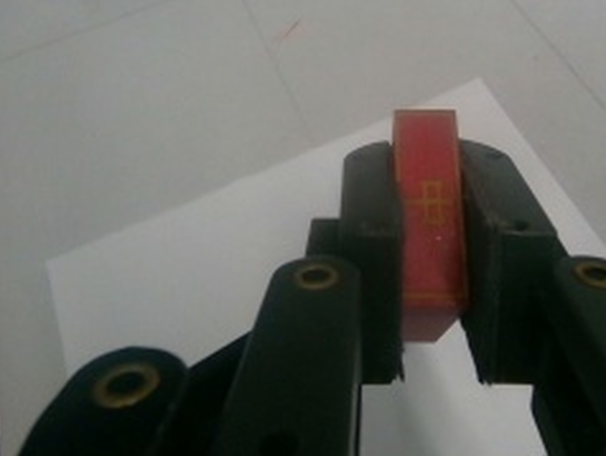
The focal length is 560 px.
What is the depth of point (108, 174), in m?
0.18
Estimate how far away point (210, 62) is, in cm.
20.4
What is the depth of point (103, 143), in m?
0.19
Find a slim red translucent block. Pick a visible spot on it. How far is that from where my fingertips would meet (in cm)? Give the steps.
Where the fingertips would meet: at (417, 189), depth ~ 11.2 cm
Slim red translucent block: at (423, 128), depth ~ 9.9 cm
Ahead = object depth - fingertip depth = 9.9 - 11.2 = -1.3 cm
Right of the fingertips ~ 0.0 cm
Down from the fingertips ~ -1.2 cm
Straight-line distance = sqrt(ahead**2 + right**2 + down**2) = sqrt((-1.3)**2 + 0.0**2 + (-1.2)**2) = 1.8 cm
